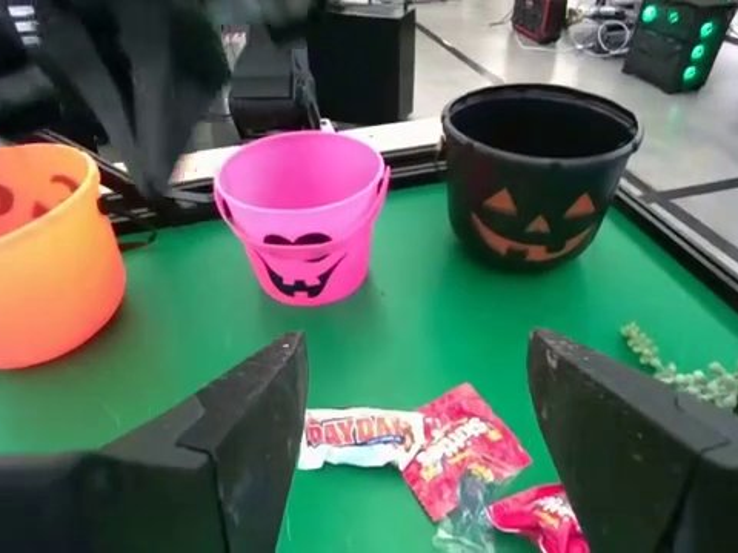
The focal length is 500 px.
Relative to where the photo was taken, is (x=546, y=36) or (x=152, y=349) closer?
(x=152, y=349)

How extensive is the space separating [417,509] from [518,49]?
401.2cm

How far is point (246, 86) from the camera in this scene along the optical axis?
1.671 ft

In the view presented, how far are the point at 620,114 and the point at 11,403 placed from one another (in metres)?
0.588

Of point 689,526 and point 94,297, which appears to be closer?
point 689,526

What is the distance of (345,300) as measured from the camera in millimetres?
474

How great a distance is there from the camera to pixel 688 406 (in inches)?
2.81

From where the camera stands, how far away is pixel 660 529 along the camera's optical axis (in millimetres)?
65

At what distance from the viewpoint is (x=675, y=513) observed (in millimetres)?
62

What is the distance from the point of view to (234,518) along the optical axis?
6.4 cm

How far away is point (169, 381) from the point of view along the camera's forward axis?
40.5cm

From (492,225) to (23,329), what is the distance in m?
0.395

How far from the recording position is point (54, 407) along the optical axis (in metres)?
0.388

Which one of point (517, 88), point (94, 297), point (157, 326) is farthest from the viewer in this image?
point (517, 88)

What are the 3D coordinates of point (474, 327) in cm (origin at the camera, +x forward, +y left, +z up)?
(44.2, -9.3, -4.6)

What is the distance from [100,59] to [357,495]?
287mm

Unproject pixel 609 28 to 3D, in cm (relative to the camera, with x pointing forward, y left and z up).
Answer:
(355.7, -173.7, 179.2)
